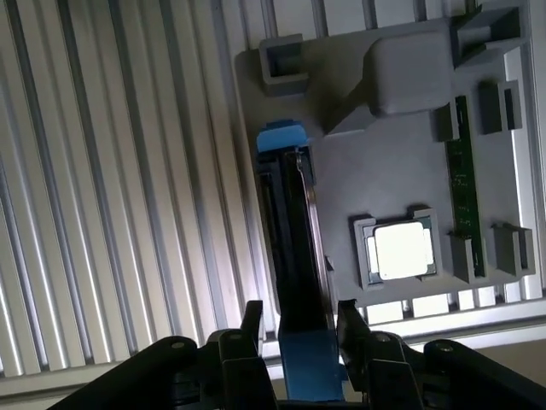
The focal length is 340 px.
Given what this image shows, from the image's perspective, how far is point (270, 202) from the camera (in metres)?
0.123

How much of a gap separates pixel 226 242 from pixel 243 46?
6.29 inches

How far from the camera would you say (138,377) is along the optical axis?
8.9 cm

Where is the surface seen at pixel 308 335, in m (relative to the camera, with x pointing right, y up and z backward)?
(0.013, -0.046, -0.123)

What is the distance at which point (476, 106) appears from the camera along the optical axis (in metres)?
0.275

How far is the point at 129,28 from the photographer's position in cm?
26.7

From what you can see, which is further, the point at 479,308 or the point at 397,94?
the point at 479,308

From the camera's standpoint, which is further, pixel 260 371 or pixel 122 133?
pixel 122 133

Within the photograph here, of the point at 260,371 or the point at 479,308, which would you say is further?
the point at 479,308

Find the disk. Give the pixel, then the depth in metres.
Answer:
(291, 248), 0.124 metres

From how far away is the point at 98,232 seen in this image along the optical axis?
0.928 feet

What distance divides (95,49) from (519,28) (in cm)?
31.9

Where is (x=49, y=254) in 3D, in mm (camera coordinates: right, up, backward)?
(-190, -38, -284)

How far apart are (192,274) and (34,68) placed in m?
0.209

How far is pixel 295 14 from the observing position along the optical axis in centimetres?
26.9

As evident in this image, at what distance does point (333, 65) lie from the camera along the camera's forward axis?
270mm

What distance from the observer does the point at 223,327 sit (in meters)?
0.293

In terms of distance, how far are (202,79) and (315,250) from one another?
0.204 metres
